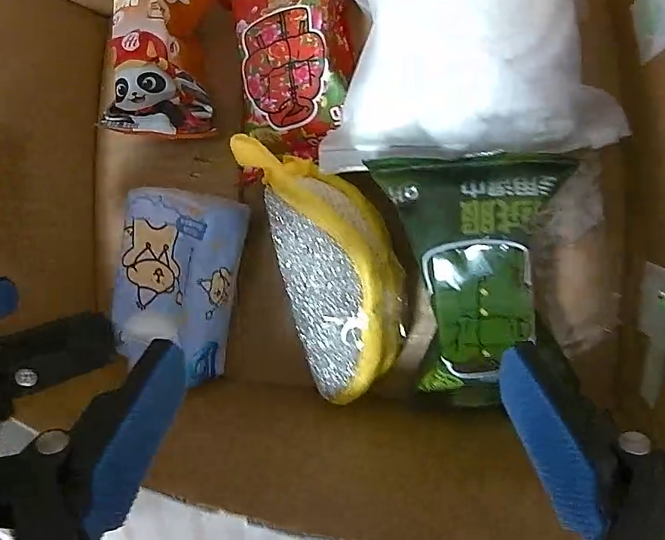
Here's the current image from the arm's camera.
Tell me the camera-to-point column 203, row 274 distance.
20 cm

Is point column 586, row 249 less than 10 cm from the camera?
No

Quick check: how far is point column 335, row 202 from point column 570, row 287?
11 cm

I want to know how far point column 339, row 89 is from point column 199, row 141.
9 cm

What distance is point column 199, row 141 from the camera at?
23 cm

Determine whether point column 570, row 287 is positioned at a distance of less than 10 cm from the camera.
No

